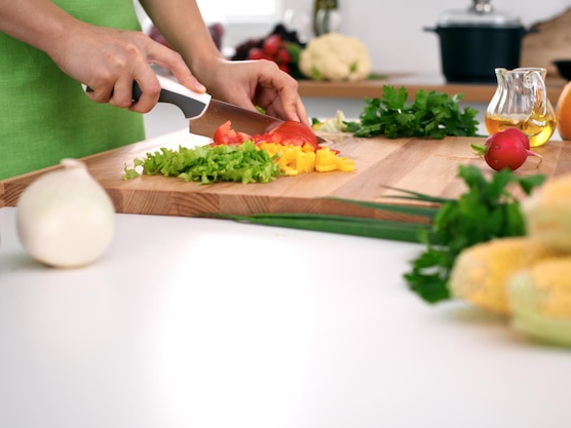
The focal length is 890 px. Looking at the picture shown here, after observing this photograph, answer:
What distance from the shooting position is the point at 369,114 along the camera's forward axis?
179 centimetres

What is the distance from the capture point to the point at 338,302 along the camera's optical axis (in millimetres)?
828

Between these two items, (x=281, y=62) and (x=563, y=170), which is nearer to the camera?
(x=563, y=170)

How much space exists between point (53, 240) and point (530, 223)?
1.54ft

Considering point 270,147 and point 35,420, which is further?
point 270,147

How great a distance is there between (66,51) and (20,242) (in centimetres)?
51

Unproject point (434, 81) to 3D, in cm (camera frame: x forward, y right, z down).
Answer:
(322, 54, -48)

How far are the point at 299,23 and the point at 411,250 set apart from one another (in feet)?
9.60

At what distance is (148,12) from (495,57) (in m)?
1.42

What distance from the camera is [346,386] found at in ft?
2.12

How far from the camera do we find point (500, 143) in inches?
53.7

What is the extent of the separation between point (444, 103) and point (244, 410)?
1259mm

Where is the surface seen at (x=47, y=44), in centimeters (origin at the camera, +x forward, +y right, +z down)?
(143, -38, -27)

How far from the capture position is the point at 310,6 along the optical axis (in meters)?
3.92

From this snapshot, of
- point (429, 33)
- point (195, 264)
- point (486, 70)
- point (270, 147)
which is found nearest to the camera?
point (195, 264)

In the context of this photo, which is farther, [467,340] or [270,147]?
[270,147]

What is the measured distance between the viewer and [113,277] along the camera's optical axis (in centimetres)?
90

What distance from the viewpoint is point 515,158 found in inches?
53.9

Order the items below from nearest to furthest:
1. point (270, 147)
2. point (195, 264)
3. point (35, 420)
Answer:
1. point (35, 420)
2. point (195, 264)
3. point (270, 147)

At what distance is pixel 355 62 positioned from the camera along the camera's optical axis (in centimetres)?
319

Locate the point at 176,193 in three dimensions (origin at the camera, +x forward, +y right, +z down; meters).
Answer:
(1.24, -0.15, -0.03)

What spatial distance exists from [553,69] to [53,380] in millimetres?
2955

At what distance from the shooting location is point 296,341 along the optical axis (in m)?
0.73
